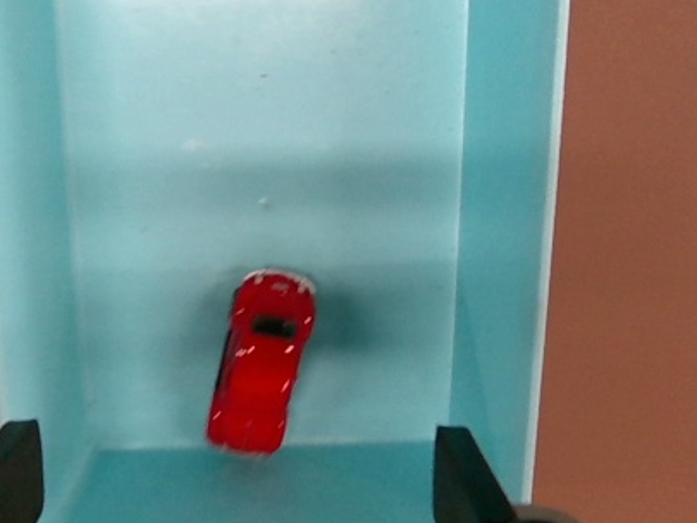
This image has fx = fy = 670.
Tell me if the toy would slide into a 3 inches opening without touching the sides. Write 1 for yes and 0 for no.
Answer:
1
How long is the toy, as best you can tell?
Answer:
About 3.9 inches, I think.
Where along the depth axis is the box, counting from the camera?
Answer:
12.3 inches or so.
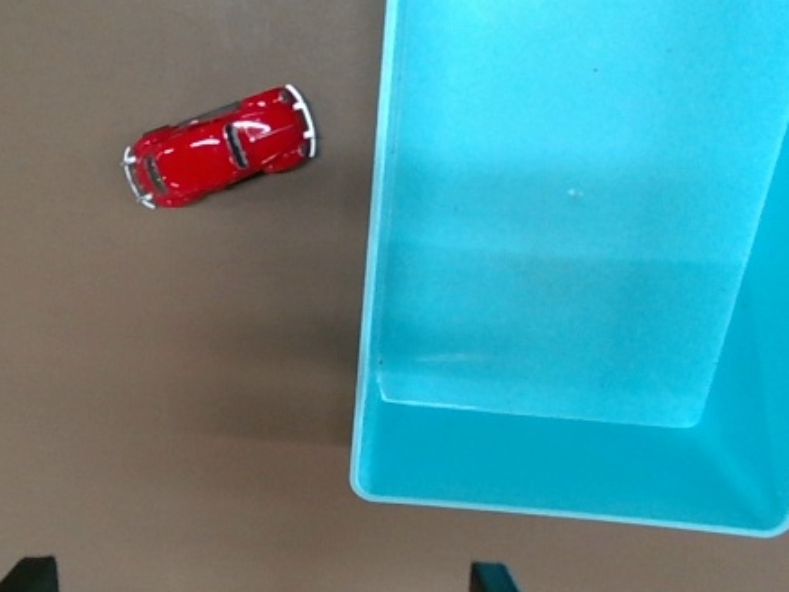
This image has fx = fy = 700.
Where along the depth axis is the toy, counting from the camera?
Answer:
15.7 inches or so.
